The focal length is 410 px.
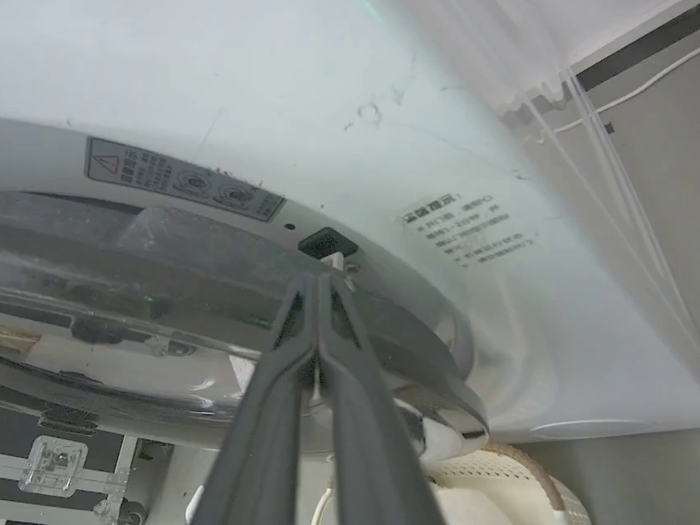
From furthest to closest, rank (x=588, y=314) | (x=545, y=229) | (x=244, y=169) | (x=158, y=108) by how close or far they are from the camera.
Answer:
1. (x=588, y=314)
2. (x=545, y=229)
3. (x=244, y=169)
4. (x=158, y=108)

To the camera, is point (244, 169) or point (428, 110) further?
point (244, 169)

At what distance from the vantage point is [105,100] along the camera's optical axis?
109mm

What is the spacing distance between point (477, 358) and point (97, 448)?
1.12m

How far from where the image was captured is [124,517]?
1.09 metres

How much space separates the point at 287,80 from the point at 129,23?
4.0cm

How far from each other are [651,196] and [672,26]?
261 mm

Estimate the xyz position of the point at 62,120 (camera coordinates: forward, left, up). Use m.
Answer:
(0.113, 0.086, 0.043)

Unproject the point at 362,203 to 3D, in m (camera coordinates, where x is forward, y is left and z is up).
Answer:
(0.143, -0.004, 0.021)

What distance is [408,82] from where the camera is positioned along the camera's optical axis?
0.342 ft

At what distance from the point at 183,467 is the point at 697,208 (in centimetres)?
123.1

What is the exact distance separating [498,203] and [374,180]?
0.04 metres

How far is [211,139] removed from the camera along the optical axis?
12.1 centimetres

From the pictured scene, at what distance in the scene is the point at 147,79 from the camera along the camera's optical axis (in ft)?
0.34

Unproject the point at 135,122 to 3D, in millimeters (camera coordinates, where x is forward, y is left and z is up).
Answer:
(115, 64, 42)

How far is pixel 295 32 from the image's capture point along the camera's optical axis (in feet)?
0.31

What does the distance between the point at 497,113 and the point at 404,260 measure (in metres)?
0.07

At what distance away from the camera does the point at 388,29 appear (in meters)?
0.09

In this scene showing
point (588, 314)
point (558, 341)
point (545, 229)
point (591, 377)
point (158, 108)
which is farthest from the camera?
point (591, 377)

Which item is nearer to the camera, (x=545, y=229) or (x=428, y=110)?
(x=428, y=110)

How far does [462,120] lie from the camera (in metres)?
0.11

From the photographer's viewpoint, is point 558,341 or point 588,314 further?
point 558,341

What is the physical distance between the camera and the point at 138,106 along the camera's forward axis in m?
0.11
